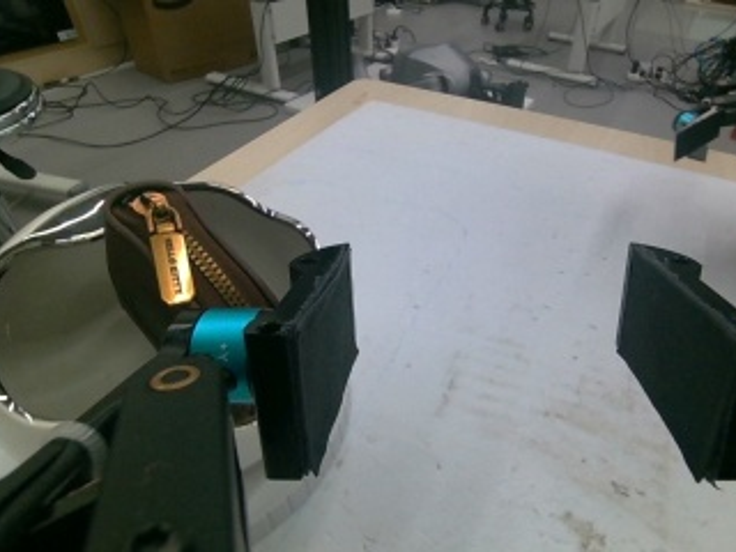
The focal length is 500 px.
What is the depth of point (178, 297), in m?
0.152
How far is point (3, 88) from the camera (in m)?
0.834
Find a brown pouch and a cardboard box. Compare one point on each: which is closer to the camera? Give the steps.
Brown pouch: pixel (178, 270), depth ≈ 15.4 cm
Cardboard box: pixel (192, 40), depth ≈ 218.7 cm
Compare the depths: 15.4 < 218.7
Closer to the camera: brown pouch
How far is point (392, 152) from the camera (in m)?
0.506
